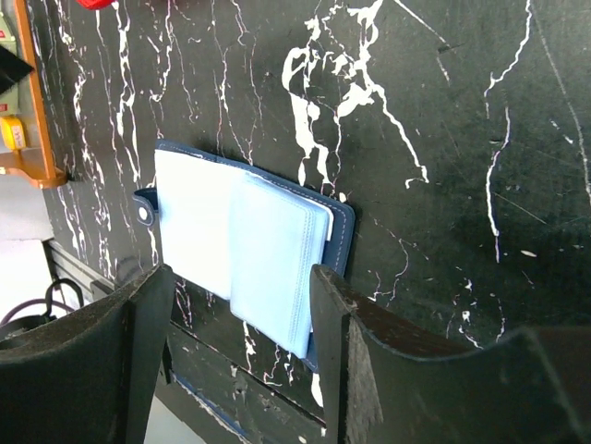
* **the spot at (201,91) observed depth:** 0.250 meters
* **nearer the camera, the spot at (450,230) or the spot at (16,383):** The spot at (16,383)
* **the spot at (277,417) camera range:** 0.288 meters
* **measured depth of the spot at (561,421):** 0.034 meters
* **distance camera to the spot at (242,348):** 0.293 meters
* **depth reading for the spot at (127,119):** 0.332 meters
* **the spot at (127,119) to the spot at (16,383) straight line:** 0.323 meters
